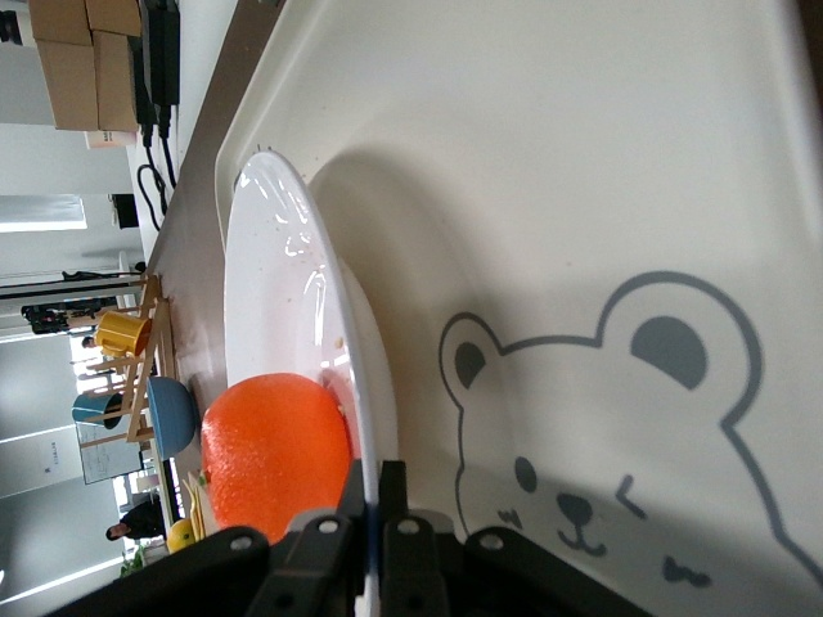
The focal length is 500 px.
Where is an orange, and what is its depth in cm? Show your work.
Location: (275, 437)
Edges: (205, 470), (349, 443)
Span in the image = sqrt((349 - 205)^2 + (470 - 443)^2) = 147 px
True span ≈ 6.0 cm
Depth = focal length * true span / span in the image = 500 * 6.0 / 147 = 20.4 cm
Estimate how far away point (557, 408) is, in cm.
13.6
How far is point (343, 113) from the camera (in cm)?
21.9
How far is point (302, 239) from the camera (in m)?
0.236
